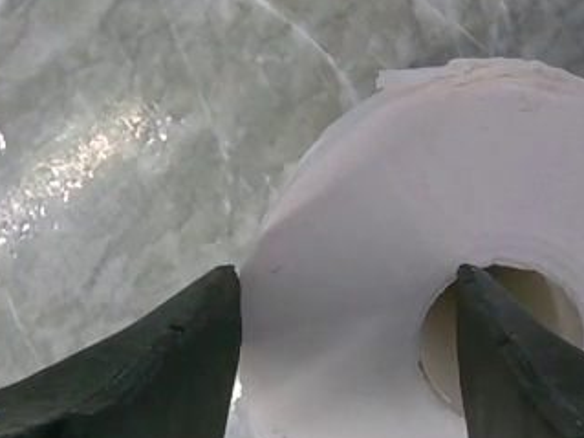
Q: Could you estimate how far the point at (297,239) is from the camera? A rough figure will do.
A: Relative to the camera, the point at (297,239) sits at a depth of 0.14 meters.
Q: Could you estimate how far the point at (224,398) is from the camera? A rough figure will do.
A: Relative to the camera, the point at (224,398) sits at a depth of 0.13 meters.
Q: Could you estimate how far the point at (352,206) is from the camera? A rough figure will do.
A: Relative to the camera, the point at (352,206) sits at a depth of 0.14 meters.
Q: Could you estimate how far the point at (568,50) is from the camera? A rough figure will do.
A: Relative to the camera, the point at (568,50) sits at a depth of 0.23 meters.
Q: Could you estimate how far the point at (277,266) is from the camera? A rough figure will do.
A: Relative to the camera, the point at (277,266) sits at a depth of 0.15 meters.
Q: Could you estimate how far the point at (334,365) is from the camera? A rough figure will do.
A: Relative to the camera, the point at (334,365) sits at a depth of 0.15 meters.
